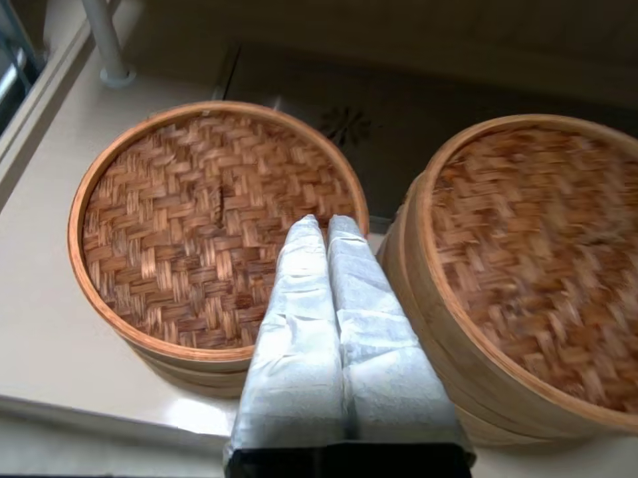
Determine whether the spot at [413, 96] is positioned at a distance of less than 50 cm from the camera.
Nope.

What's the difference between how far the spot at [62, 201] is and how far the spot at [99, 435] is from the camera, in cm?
The spot at [62, 201] is 11.5 cm farther back.

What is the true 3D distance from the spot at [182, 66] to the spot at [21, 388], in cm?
It comes to 50.4 cm.

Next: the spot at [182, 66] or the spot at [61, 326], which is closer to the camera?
The spot at [61, 326] is closer to the camera.

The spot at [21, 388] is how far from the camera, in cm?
Somewhere near 42.3 cm.

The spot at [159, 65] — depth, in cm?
66.5 cm or so.

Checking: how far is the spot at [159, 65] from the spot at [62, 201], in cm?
Just about 27.4 cm.

